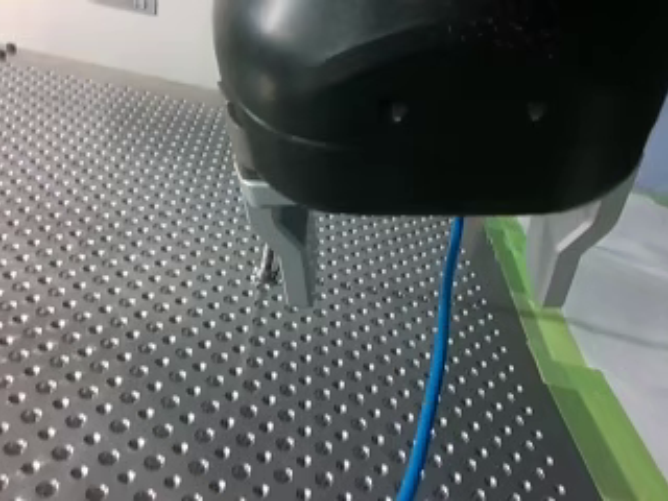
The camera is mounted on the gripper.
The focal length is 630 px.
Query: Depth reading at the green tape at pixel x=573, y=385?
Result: 421 mm
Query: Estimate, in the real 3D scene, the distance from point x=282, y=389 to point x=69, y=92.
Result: 463 mm
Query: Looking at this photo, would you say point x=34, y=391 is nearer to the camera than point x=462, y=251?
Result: yes
